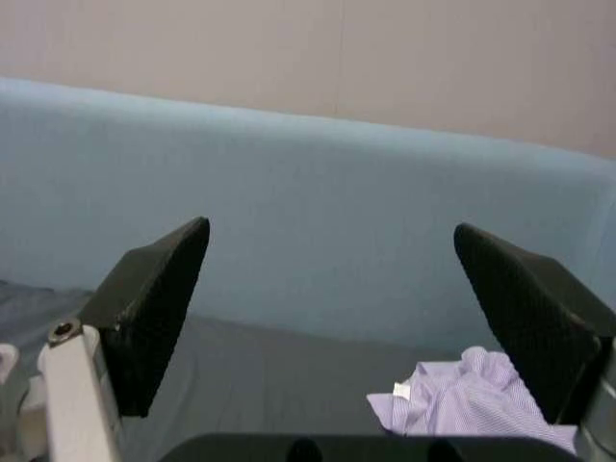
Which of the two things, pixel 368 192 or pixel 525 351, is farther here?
pixel 368 192

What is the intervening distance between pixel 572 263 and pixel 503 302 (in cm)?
77.7

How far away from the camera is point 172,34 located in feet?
2.355

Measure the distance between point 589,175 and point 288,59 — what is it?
66.4 centimetres

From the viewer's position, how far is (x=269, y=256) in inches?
28.50

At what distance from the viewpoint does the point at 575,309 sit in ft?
0.255

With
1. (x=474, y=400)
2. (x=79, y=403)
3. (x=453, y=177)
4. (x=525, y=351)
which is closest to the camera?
(x=79, y=403)

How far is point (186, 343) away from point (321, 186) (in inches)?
14.44

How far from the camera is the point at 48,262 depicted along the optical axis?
0.759 m

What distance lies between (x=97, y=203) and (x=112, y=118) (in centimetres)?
15.7

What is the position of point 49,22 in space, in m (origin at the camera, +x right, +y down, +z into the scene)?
(-0.596, -0.366, 0.722)

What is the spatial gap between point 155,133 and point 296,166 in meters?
0.306

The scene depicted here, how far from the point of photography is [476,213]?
2.186 feet

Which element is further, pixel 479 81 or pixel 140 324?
pixel 479 81

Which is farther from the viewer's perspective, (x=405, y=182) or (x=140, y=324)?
(x=405, y=182)

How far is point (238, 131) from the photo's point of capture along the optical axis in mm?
656

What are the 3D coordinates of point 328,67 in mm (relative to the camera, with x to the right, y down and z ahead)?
(54, -288, 728)

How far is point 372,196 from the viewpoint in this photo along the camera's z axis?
0.676m

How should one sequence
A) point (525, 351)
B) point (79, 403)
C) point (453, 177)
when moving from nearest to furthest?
point (79, 403), point (525, 351), point (453, 177)

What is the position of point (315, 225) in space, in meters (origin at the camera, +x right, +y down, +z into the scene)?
(0.022, -0.011, 0.700)

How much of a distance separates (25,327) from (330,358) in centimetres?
58.2

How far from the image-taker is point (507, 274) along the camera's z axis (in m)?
0.097

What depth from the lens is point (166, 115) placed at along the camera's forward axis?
0.655 metres
